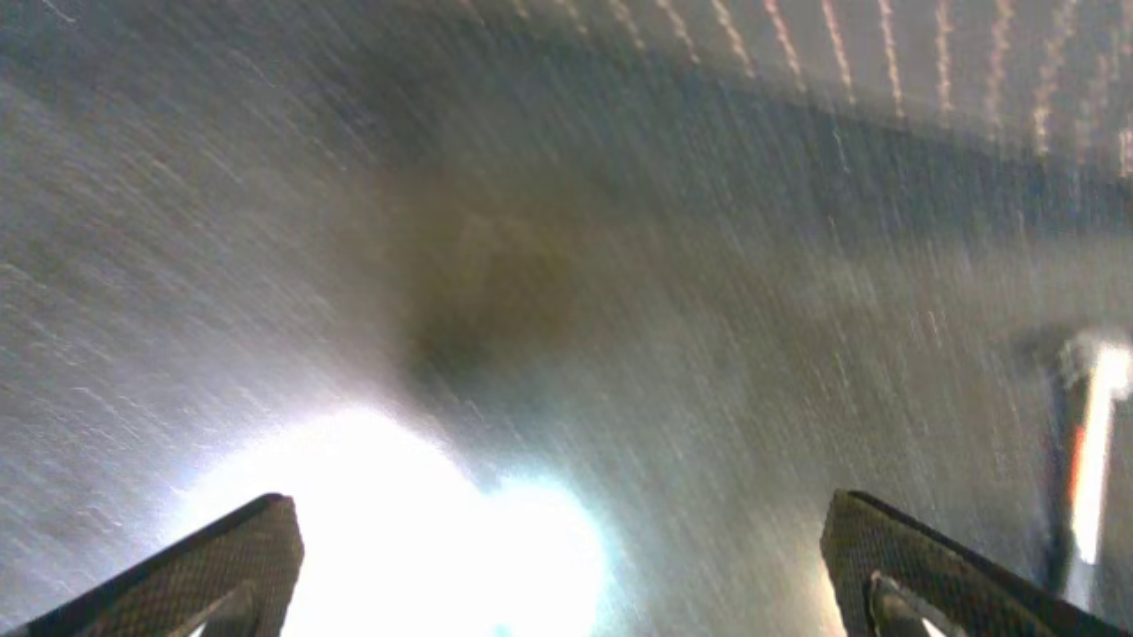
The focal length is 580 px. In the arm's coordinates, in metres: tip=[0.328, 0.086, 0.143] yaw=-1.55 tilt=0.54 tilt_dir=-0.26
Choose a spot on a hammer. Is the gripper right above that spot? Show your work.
Hammer: at (1094, 356)
Where the gripper would land: (510, 406)
Error right in the picture ≈ 0.288 m
Error up in the picture ≈ 0.025 m
Picture right, in the arm's axes = (cos(yaw), sin(yaw)) = (cos(-1.55), sin(-1.55)) = (0.021, -1.000)
Picture up, in the arm's axes = (-sin(yaw), cos(yaw)) = (1.000, 0.021)
Move = error right × picture right + error up × picture up = 0.288 × (0.021, -1.000) + 0.025 × (1.000, 0.021) = (0.031, -0.287) m
Goal = tip + move = (0.328, 0.086) + (0.031, -0.287) = (0.359, -0.201) m
Length of the move = √(0.031² + (-0.287)²) = 0.289 m
Lined up (within 0.02 m)? 0.289 ≥ 0.02, so no
